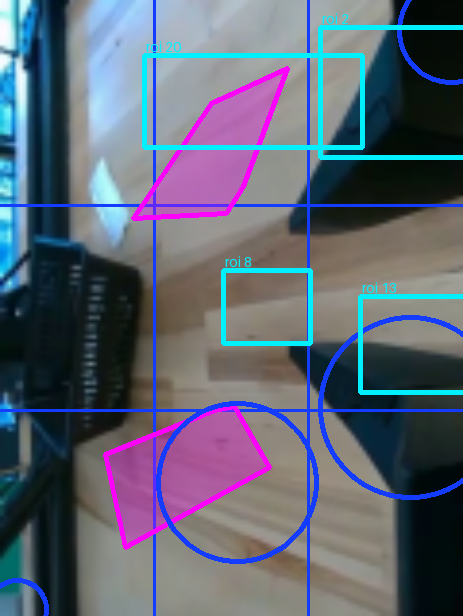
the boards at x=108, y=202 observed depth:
374 mm
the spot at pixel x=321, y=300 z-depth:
201 mm
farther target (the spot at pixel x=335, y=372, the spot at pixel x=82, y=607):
the spot at pixel x=82, y=607
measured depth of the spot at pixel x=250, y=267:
239 mm
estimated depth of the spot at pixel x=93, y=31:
409 mm
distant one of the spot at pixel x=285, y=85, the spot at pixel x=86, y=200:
the spot at pixel x=86, y=200
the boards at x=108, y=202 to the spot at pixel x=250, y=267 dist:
195 mm
